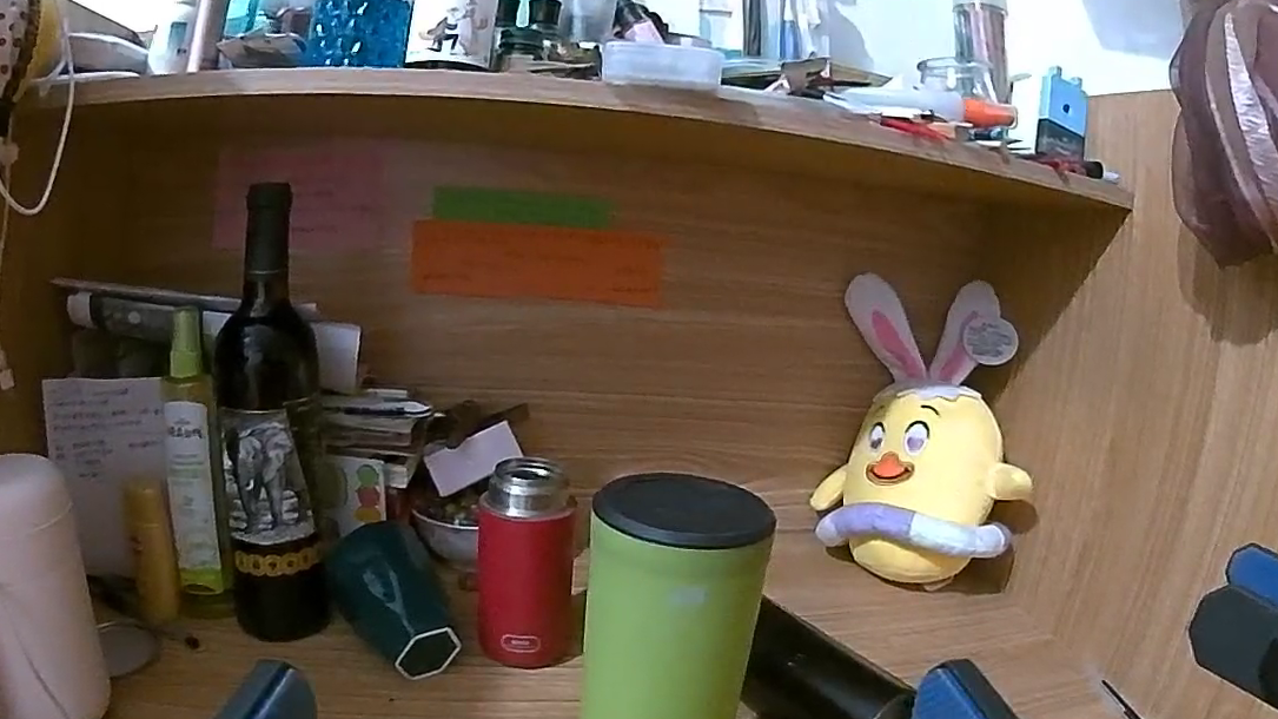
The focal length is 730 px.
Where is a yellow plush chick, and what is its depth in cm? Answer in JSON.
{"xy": [929, 482], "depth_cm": 55.6}
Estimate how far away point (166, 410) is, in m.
0.411
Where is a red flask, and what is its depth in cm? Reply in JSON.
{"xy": [524, 566], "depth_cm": 43.0}
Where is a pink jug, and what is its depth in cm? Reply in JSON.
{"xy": [18, 601], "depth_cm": 26.3}
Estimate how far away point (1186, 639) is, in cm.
38.1
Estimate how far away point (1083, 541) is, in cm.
49.8
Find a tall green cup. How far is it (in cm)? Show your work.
Location: (664, 684)
Edges: (581, 665), (740, 694)
Size in the image = sqrt((740 - 581)^2 + (694 - 665)^2) = 162 px
True size ≈ 6.0 cm
Distance from the camera = focal length * true size / size in the image = 730 * 6.0 / 162 = 27.0 cm
